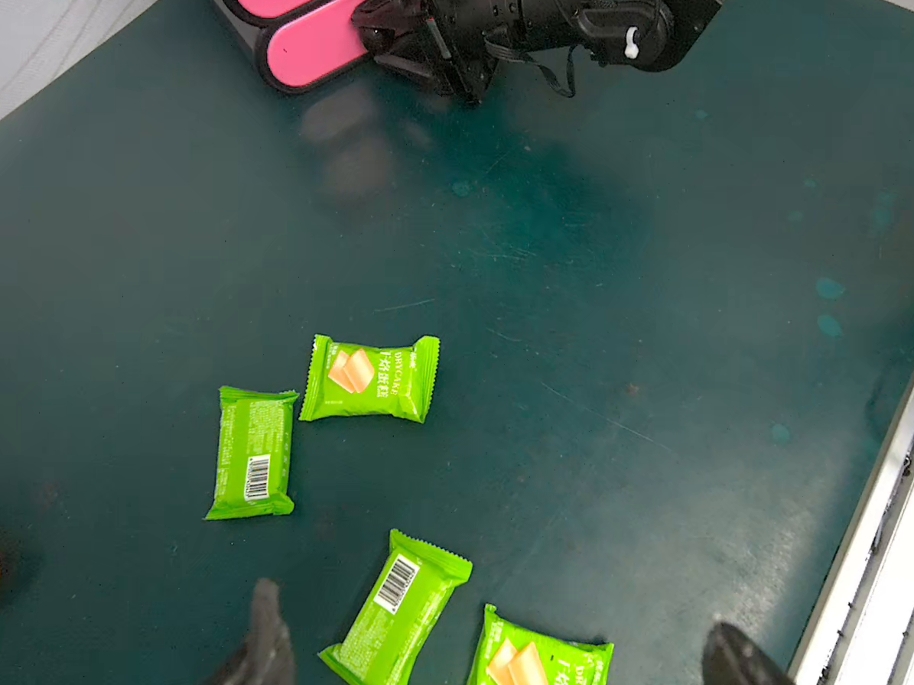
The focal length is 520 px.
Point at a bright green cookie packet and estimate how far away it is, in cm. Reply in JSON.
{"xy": [362, 380], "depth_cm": 32.8}
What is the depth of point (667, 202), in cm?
39.5
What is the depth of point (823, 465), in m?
0.32
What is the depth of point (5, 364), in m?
0.36
